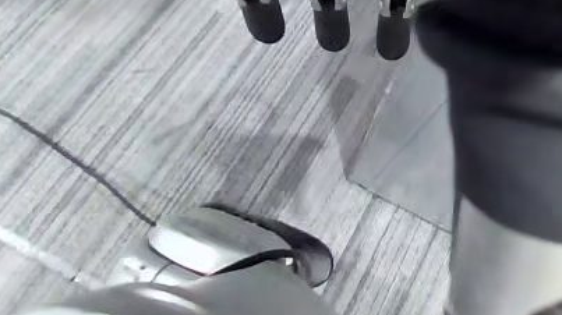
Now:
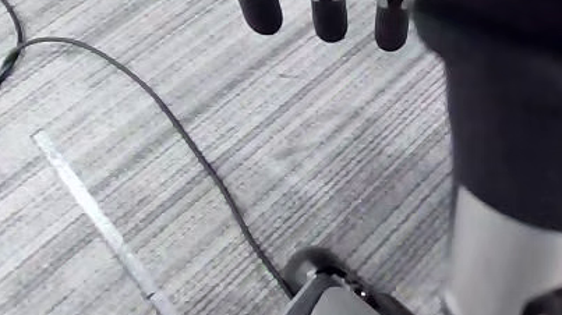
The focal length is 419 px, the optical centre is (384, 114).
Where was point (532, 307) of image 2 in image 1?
on the gripper
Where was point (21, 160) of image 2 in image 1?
out of view
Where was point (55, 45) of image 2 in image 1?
out of view
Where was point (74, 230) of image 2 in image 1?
out of view
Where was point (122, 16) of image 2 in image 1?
out of view
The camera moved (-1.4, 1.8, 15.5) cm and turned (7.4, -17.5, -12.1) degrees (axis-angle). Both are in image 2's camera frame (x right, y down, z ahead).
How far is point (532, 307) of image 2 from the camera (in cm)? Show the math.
In image 1: it moves with the camera, so can't triangulate
Depth ~ 10.2 cm
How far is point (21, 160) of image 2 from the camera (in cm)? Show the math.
In image 1: out of view, so can't triangulate
Depth ~ 48.8 cm
